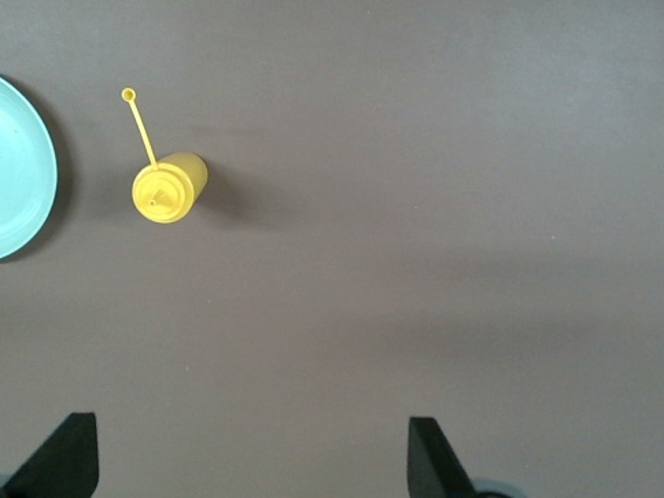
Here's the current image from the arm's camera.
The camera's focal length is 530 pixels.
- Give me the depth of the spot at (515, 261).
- 596 mm
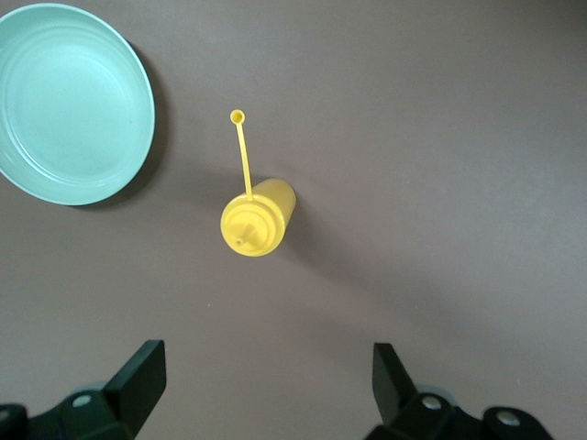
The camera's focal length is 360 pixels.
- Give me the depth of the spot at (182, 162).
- 393 mm
